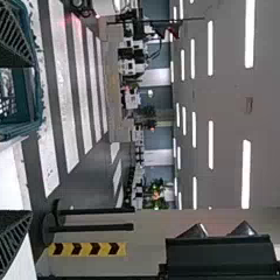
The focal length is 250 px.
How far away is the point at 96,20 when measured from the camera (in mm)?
5618

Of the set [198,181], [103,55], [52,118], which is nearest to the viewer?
[52,118]

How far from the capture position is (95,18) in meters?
5.52

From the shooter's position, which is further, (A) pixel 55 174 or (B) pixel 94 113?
(B) pixel 94 113

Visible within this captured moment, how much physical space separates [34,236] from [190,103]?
765.1 cm

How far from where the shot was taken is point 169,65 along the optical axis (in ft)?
36.16

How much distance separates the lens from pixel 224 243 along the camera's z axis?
1744mm

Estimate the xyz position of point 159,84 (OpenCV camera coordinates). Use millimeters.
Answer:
(830, -2443, 11181)

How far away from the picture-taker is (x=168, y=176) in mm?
11489

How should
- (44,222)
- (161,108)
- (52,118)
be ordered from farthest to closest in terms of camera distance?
(161,108)
(52,118)
(44,222)

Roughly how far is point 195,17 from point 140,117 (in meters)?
4.79

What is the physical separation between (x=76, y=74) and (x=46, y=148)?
1673 mm

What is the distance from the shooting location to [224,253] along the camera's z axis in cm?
171.9

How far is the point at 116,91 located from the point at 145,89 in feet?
13.83

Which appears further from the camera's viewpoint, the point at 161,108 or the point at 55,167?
the point at 161,108

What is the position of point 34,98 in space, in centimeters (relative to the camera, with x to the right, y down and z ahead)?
(-18.2, -7.2, 42.6)

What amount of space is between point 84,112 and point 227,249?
322.7cm

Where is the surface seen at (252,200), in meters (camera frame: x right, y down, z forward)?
(1.782, 0.955, 4.102)

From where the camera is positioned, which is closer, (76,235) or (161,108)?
(76,235)

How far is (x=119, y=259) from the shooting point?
8.168 feet

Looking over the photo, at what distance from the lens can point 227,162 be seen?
5.27 m

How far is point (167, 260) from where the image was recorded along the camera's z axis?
174.4cm

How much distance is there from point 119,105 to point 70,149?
4.25 meters
